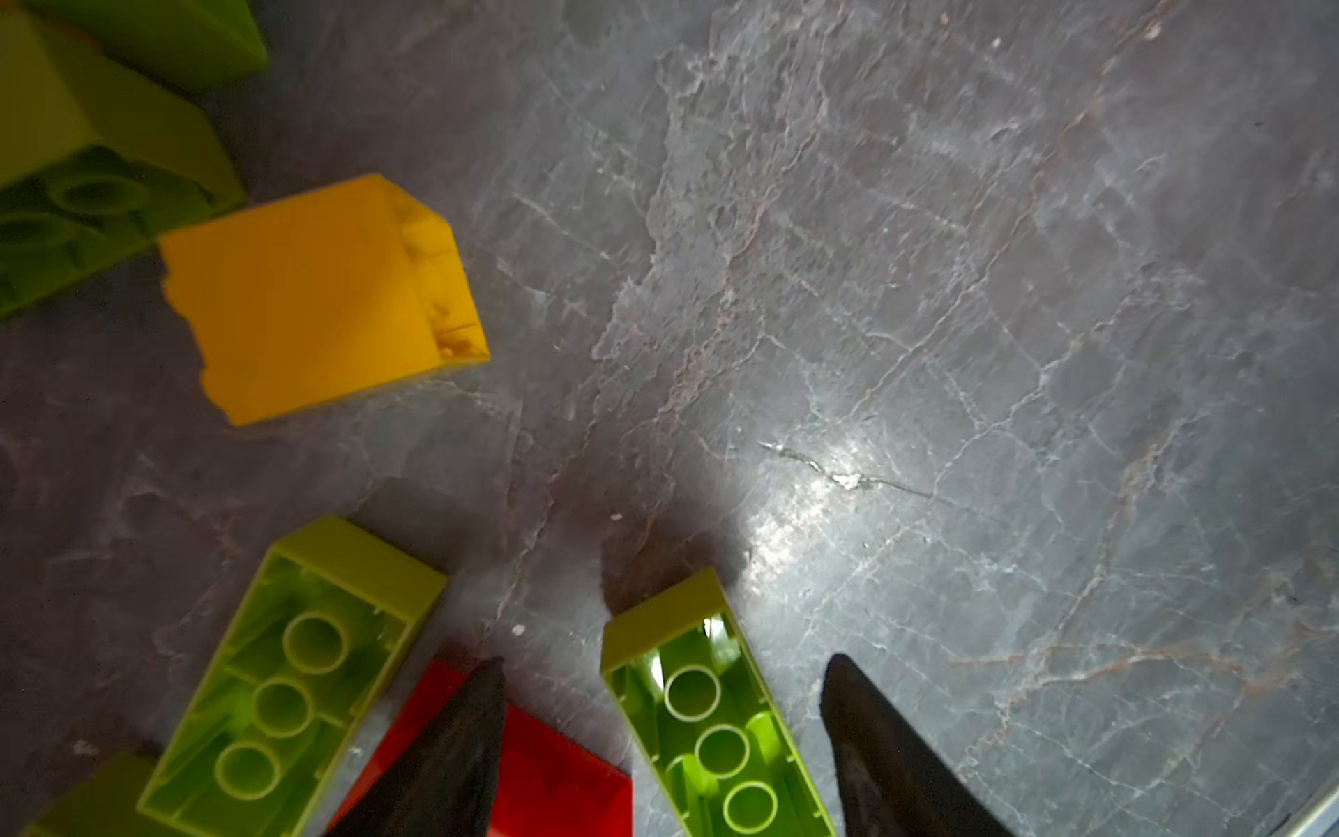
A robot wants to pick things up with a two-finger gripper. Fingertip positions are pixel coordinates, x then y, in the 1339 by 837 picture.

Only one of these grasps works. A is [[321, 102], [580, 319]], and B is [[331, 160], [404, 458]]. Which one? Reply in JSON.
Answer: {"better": "B", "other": "slips"}

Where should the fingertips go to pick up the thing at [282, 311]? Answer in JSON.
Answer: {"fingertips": [[322, 179], [411, 439]]}

